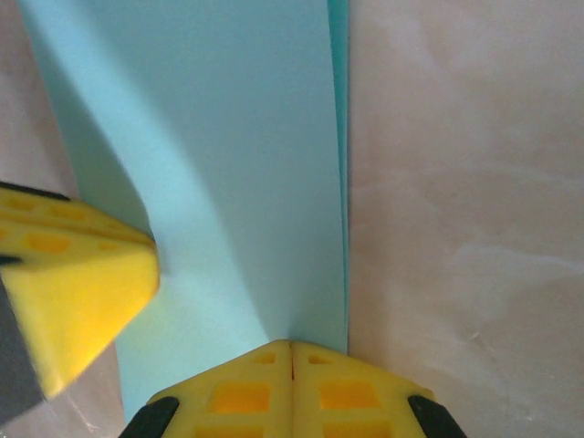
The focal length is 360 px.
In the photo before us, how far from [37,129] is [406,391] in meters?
0.139

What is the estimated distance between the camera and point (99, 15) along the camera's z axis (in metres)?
0.091

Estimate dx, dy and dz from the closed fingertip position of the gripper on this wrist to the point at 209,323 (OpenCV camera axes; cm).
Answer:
(-2.4, -0.7, 0.6)

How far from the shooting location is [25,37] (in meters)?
0.112

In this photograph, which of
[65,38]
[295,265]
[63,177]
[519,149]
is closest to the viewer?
[519,149]

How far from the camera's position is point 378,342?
72 mm

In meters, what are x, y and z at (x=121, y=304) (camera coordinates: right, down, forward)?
(-0.047, 0.022, 0.098)

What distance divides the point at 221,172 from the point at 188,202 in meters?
0.015

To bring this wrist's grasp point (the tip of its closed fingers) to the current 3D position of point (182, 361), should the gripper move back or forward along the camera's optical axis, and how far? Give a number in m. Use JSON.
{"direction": "forward", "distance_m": 0.019}

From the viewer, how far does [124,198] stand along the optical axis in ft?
0.348

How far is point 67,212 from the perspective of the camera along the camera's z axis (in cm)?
10.7

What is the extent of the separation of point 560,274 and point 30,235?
109mm

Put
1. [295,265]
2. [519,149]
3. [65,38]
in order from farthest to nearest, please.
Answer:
[65,38]
[295,265]
[519,149]

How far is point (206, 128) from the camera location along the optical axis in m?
0.082

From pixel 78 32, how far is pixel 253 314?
0.296ft

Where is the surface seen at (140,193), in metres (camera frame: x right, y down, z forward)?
(-0.043, -0.008, 0.101)

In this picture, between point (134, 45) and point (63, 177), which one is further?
point (63, 177)

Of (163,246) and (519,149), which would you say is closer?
(519,149)

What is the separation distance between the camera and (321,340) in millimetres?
79

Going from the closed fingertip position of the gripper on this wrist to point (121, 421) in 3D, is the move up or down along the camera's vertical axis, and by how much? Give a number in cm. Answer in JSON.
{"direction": "down", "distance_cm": 4.8}

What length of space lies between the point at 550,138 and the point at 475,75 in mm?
13

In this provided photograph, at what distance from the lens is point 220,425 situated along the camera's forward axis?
58 millimetres

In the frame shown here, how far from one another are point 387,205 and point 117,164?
0.080 metres

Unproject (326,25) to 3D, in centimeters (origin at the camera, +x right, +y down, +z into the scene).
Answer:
(0.6, -3.4, 6.1)

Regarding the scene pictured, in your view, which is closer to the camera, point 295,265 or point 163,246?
point 295,265

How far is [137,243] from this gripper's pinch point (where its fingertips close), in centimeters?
5.4

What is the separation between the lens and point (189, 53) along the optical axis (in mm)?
79
